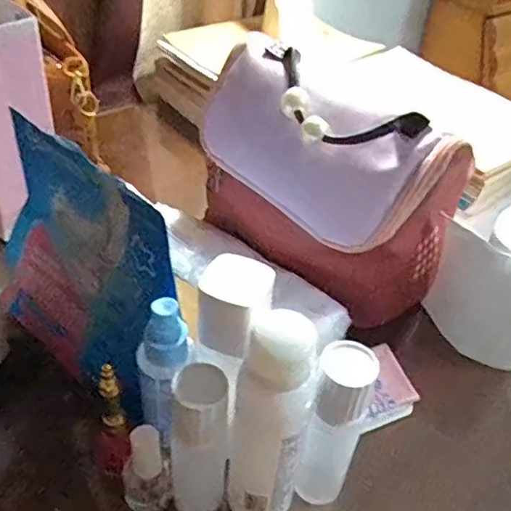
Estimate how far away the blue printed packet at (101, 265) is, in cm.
42.2
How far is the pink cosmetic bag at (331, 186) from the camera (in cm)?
52.7
